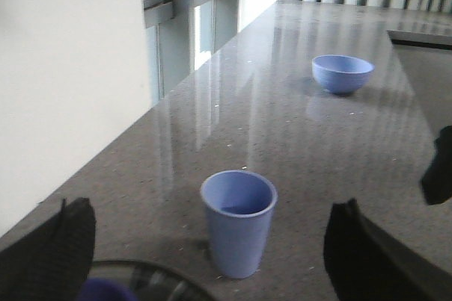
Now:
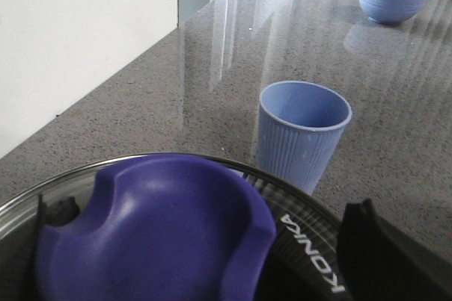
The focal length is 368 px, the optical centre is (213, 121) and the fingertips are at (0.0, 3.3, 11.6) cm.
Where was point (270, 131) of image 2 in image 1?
[211, 216]
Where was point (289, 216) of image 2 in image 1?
out of view
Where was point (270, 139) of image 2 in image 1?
[212, 222]
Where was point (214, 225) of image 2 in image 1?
out of view
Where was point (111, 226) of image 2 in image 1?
out of view
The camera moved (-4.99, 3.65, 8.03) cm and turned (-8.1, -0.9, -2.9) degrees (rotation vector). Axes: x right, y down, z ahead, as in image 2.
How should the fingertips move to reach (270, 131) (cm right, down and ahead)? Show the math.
In image 1: (211, 216)
Lens distortion: small
With the camera's turn undone = (211, 216) rotated by (8.1, 0.9, 2.9) degrees = (213, 162)
Parallax in x = 213 − 270 = -57 px
Pixels from centre = 213 − 213 = 0 px
Depth = (focal length × move right − pixels from centre × move ahead) ÷ parallax = (368 × (-4.99) − 0 × 8.03) ÷ (-57) = (-1836.32 − 0) ÷ (-57) = -1836.32 ÷ (-57) = 32.2 cm
Right of the camera = (x − centre x) × depth ÷ focal length = (270 − 213) × 32.2 ÷ 368 = 5.0 cm
Down from the camera = (y − centre y) × depth ÷ focal length = (131 − 121) × 32.2 ÷ 368 = 0.9 cm
From the fingertips = (right, down, depth) − fingertips = (5.0, 0.9, 32.2) − (0.0, 3.3, 11.6) = (5.0, -2.4, 20.6) cm
Between the fingers? no
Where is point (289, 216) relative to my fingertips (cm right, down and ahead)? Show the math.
In image 1: out of view, so can't triangulate
Depth by eye ≈ 15.9 cm
Right of the camera = (x − centre x) × depth ÷ focal length = (289 − 213) × 15.9 ÷ 368 = 3.3 cm
Down from the camera = (y − centre y) × depth ÷ focal length = (216 − 121) × 15.9 ÷ 368 = 4.1 cm
From the fingertips = (right, down, depth) − fingertips = (3.3, 4.1, 15.9) − (0.0, 3.3, 11.6) = (3.3, 0.8, 4.3) cm
Between the fingers? no
